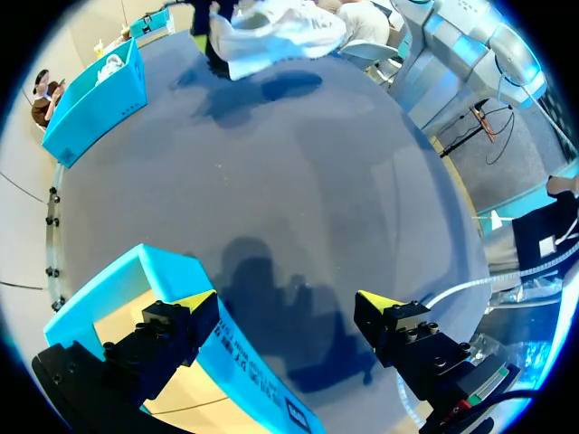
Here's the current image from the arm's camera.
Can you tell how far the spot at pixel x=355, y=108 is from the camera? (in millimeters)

386

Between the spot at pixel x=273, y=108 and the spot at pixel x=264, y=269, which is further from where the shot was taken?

spot at pixel x=273, y=108

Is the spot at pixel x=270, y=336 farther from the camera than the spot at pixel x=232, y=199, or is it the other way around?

spot at pixel x=232, y=199

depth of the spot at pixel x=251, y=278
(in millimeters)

259

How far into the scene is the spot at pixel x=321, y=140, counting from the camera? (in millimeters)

339

